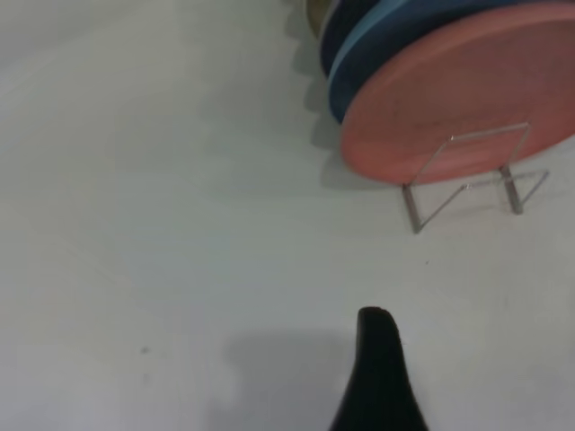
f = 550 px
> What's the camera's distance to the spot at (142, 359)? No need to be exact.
45 cm
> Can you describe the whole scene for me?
A wire rack sits on a plain, pale surface and holds several plate-like discs upright, with a reddish one in front of dark blue ones. A dark, blurry gripper tip pokes in from the bottom edge. Most of the remaining surface is bare, apart from soft shadows and a couple of small marks.
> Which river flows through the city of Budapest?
The Danube flows through Budapest.
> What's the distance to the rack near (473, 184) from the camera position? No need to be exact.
47 cm
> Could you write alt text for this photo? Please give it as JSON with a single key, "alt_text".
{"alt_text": "Reddish and blue plate-like discs standing in a wire rack on a pale surface, with a dark gripper tip in the foreground"}
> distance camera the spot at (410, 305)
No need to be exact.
45 cm
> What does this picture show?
It shows a pale surface with a few round, plate-like items standing on edge in a wire rack, and a dark gripper tip at the bottom.
